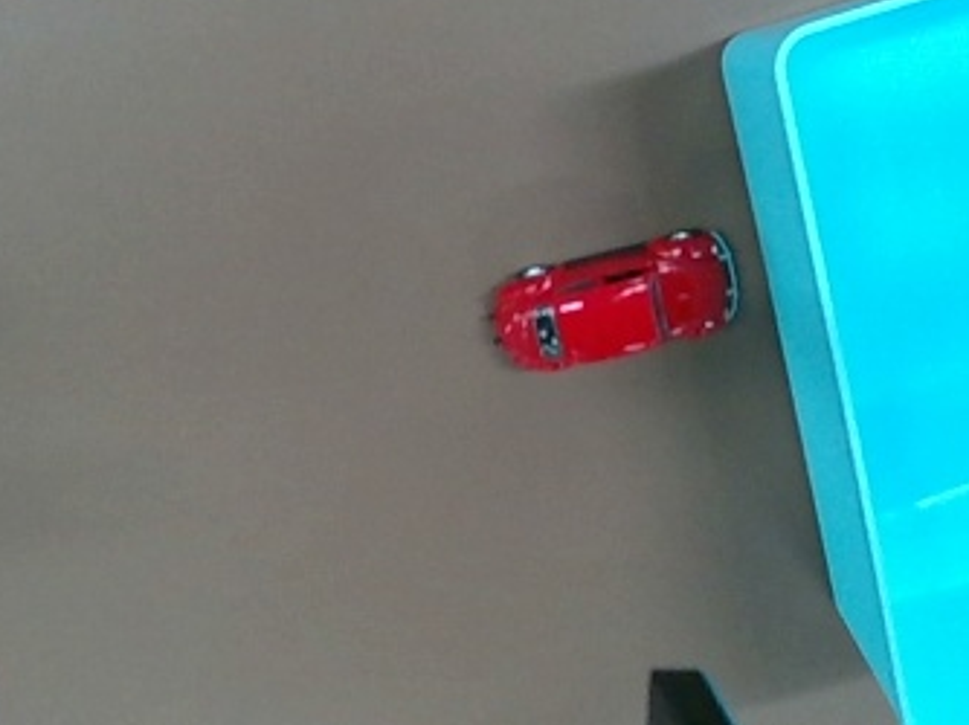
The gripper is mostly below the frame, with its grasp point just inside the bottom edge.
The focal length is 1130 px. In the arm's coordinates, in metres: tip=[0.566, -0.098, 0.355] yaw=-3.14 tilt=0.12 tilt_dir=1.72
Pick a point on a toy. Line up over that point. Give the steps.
Toy: at (610, 305)
Going straight down, the gripper lands at: (357, 236)
Gap right in the image ≈ 0.111 m
Gap up in the image ≈ -0.027 m
Image right, in the arm's axes = (cos(yaw), sin(yaw)) = (cos(-3.14), sin(-3.14)) = (-1.000, -0.002)
Image up, in the arm's axes = (-sin(yaw), cos(yaw)) = (0.002, -1.000)
Move = gap right × image right + gap up × image up = 0.111 × (-1.000, -0.002) + (-0.027) × (0.002, -1.000) = (-0.111, 0.027) m
New position = tip + move = (0.566, -0.098) + (-0.111, 0.027) = (0.455, -0.071) m
Distance to move = √((-0.111)² + 0.027²) = 0.114 m
Lined up already (within 0.02 m)? 0.114 ≥ 0.02, so no
